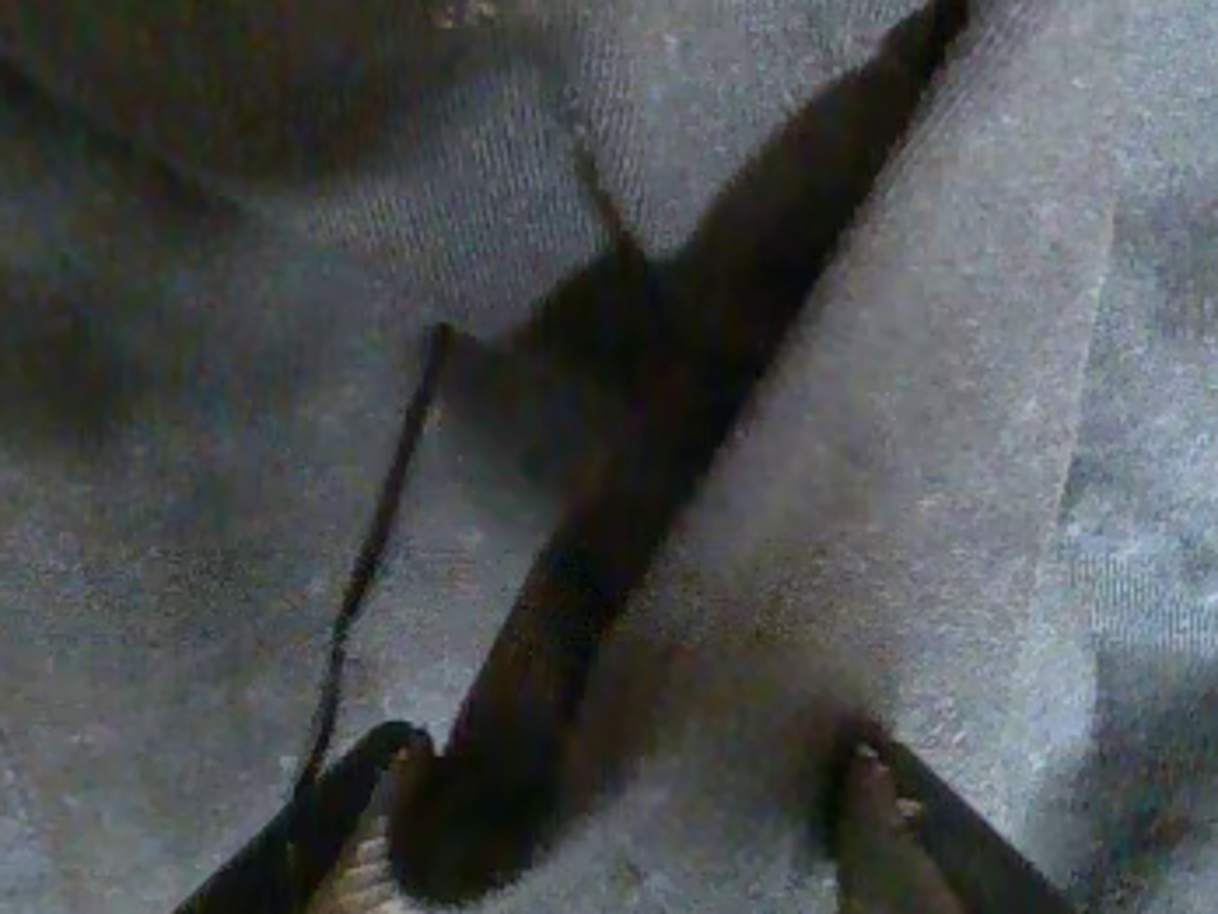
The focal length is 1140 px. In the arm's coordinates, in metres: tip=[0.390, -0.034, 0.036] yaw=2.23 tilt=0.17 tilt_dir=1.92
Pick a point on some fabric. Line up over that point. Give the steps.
Fabric: pixel (1090, 127)
Where the gripper would land: (637, 784)
Gap right in the image: about 0.044 m
Gap up in the image: about 0.047 m
Image right, in the arm's axes = (cos(yaw), sin(yaw)) = (cos(2.23), sin(2.23)) = (-0.612, 0.790)
Image up, in the arm's axes = (-sin(yaw), cos(yaw)) = (-0.790, -0.612)
Move = gap right * image right + gap up * image up = 0.044 * (-0.612, 0.790) + 0.047 * (-0.790, -0.612) = (-0.064, 0.006) m
Goal = tip + move = (0.390, -0.034) + (-0.064, 0.006) = (0.326, -0.028) m
Distance to move = sqrt((-0.064)^2 + 0.006^2) = 0.064 m
Already lined up (within 0.02 m)? 0.064 >= 0.02, so no
